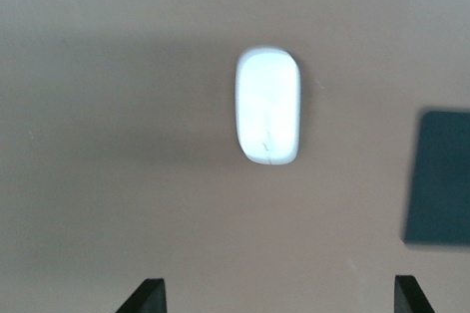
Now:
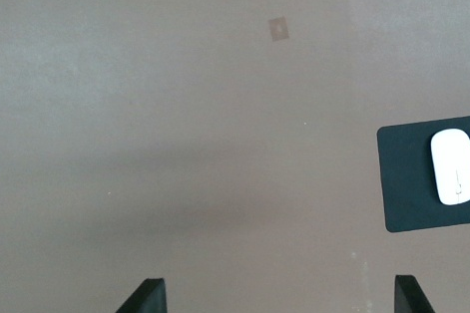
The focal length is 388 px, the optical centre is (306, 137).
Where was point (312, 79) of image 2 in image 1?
[342, 19]
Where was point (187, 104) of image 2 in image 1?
[150, 24]
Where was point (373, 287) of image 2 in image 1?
[367, 301]
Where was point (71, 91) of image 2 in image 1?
out of view
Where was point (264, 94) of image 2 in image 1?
[267, 29]
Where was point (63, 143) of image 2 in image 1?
out of view
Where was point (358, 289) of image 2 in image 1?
[347, 300]
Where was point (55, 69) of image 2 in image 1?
out of view
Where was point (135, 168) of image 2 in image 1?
[69, 105]
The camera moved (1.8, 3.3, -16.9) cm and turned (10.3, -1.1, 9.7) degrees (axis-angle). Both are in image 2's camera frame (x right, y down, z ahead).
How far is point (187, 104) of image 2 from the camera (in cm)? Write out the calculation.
Match in image 1: (150, 24)
Lens distortion: small
Corrected for the turn = (150, 24) rotated by (-10.3, 1.1, -9.7) degrees = (153, 123)
Disparity in x = 153 − 187 = -34 px
Pixels from centre = 153 − 306 = -153 px
Depth = (focal length × move right − pixels from centre × move ahead) ÷ disparity = (388 × 1.8 − (-153) × (-16.9)) ÷ (-34) = (698.4 − 2585.7) ÷ (-34) = -1887.3 ÷ (-34) = 55.5 cm
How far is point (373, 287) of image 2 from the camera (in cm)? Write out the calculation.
Match in image 1: (367, 301)
Lens distortion: small
Corrected for the turn = (367, 301) rotated by (-10.3, 1.1, -9.7) degrees = (417, 376)
Disparity in y = 376 − 287 = 89 px
Pixels from centre = 376 − 137 = 239 px
Depth = (focal length × move down − pixels from centre × move ahead) ÷ disparity = (388 × 3.3 − 239 × (-16.9)) ÷ 89 = (1280.4 − (-4039.1)) ÷ 89 = 5319.5 ÷ 89 = 59.8 cm
